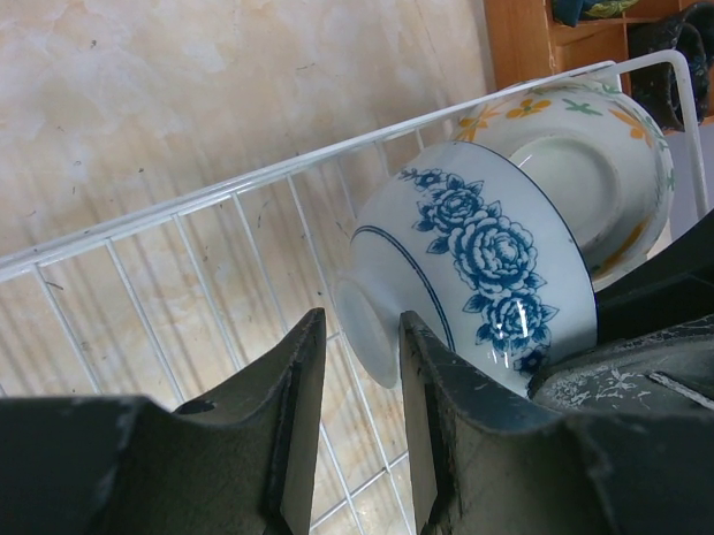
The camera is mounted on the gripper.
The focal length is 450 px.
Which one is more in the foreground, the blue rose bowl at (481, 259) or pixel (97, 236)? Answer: the blue rose bowl at (481, 259)
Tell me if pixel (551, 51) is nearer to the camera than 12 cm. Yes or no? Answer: no
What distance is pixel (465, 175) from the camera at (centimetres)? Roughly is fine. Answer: 15 cm
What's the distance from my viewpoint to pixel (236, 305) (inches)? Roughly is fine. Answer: 10 in
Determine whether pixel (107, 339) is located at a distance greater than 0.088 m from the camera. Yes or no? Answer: yes
